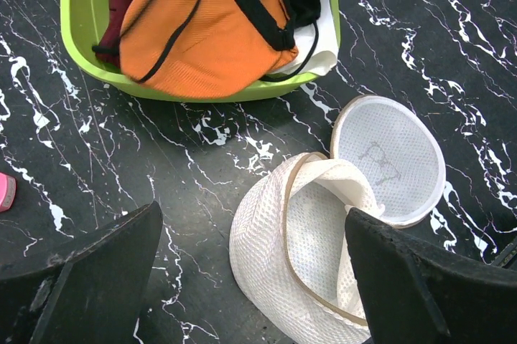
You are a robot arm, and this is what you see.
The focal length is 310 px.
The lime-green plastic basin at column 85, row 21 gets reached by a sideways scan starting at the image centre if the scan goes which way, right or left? left
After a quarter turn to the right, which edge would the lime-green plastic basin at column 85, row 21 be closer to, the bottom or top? top
